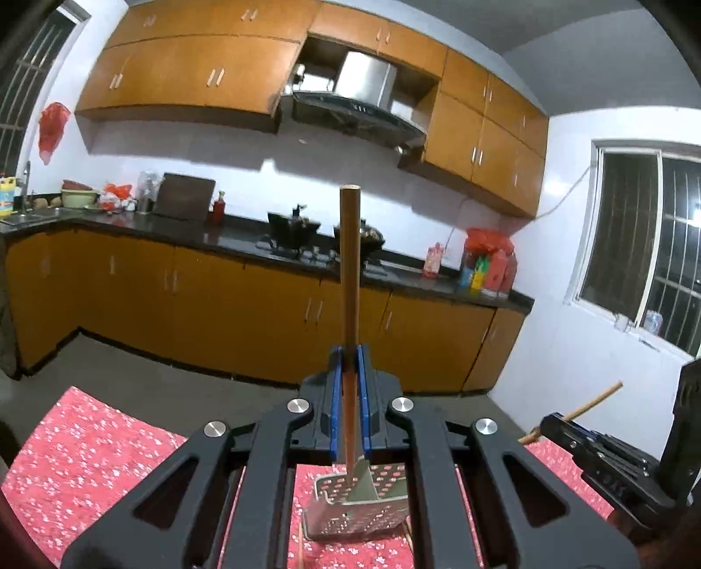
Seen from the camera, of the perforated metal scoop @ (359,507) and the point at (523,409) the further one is the point at (523,409).
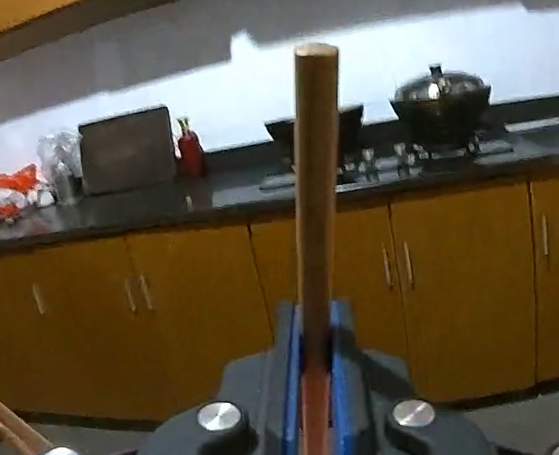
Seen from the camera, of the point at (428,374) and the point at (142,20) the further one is the point at (142,20).
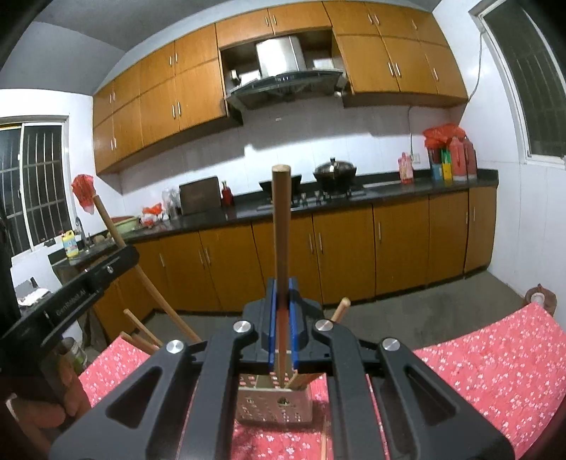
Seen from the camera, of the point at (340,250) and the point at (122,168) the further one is the point at (122,168).
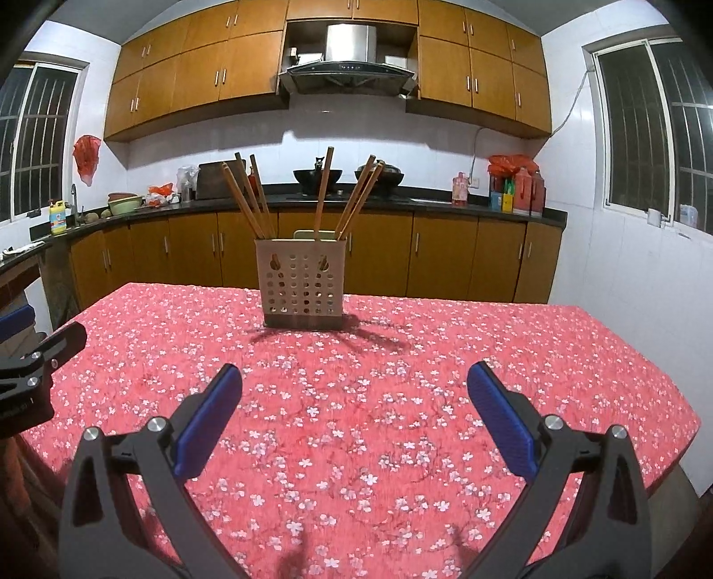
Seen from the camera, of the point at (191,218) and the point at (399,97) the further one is the point at (399,97).
